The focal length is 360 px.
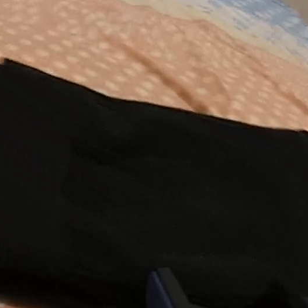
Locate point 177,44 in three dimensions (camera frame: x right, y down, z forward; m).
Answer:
(0.030, -0.116, 0.374)

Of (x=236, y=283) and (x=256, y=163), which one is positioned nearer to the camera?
(x=236, y=283)

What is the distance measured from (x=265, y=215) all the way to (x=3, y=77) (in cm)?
16.8

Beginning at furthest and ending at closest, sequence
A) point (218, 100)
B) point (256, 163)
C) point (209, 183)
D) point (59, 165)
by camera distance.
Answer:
point (218, 100)
point (256, 163)
point (209, 183)
point (59, 165)

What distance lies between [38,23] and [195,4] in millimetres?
329

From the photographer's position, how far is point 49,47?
266mm

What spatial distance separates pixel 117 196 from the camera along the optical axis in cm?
16.6

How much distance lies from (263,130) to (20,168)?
18.8cm

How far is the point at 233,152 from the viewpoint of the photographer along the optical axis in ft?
0.76

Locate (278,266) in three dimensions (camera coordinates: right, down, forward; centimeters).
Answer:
(7.1, 5.9, 18.4)

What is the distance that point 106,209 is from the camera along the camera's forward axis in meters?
0.16

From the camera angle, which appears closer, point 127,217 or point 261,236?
point 127,217

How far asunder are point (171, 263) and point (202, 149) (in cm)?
8.7

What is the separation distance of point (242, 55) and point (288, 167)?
21.3 centimetres

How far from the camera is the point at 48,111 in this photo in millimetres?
174

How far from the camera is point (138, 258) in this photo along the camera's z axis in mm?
138

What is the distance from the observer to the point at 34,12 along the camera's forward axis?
1.007ft

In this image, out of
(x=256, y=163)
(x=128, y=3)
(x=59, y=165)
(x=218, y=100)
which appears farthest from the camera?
(x=128, y=3)

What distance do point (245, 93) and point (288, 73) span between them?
6.85 inches

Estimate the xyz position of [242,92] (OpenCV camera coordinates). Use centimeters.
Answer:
(8.6, -5.8, 33.4)

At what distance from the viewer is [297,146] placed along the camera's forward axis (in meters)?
0.28

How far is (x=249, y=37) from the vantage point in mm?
529
